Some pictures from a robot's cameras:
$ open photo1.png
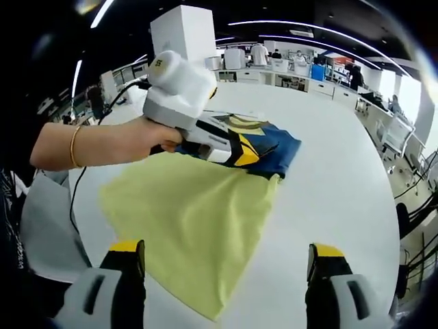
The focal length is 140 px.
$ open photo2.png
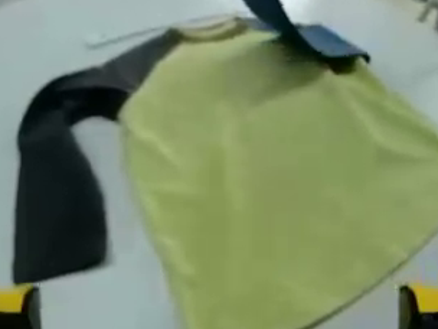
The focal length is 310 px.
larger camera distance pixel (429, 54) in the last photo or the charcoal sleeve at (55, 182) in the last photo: Pixel (429, 54) in the last photo
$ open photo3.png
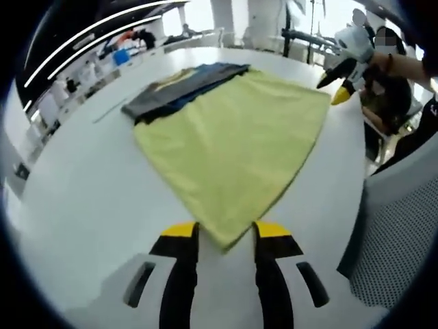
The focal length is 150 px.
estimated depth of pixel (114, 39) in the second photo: 17 inches
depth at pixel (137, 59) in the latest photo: 57 inches
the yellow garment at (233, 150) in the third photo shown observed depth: 7 inches
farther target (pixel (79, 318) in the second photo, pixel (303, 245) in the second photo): Pixel (303, 245) in the second photo
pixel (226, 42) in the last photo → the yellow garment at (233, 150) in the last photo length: 140 inches
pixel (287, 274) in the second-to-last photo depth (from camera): 8 inches
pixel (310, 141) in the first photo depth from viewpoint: 12 inches
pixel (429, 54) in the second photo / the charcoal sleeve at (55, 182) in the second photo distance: 25 inches
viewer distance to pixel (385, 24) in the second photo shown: 21 inches
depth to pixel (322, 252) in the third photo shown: 4 inches
